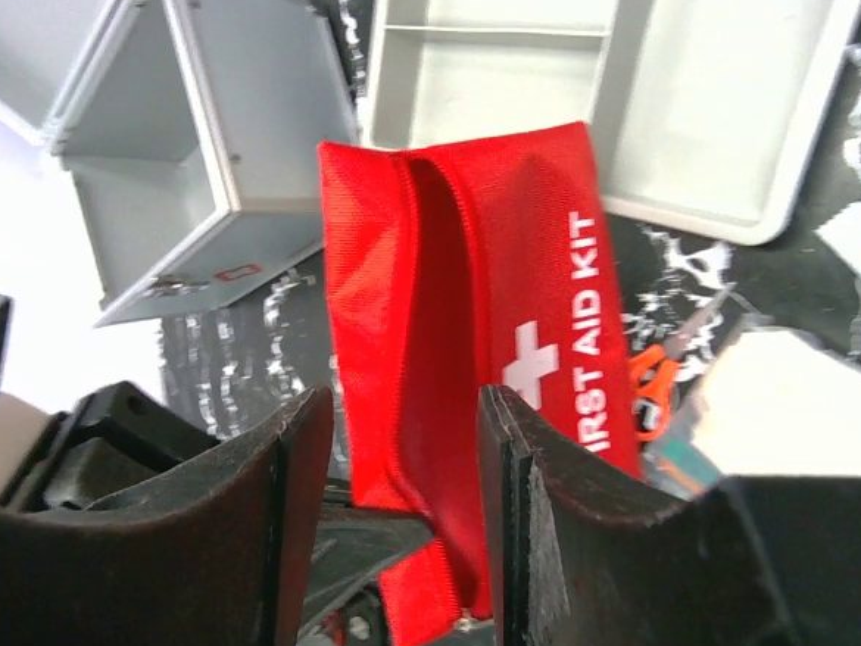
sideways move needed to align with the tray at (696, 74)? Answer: 12.6 cm to the right.
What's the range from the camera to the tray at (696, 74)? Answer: Around 25.2 cm.
